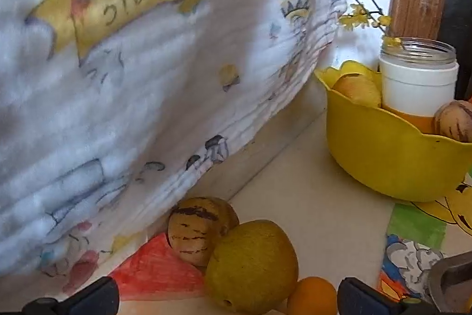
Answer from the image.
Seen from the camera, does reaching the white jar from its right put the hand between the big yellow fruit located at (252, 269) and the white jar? no
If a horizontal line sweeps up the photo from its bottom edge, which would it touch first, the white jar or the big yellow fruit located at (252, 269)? the big yellow fruit
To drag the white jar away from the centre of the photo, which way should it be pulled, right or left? right
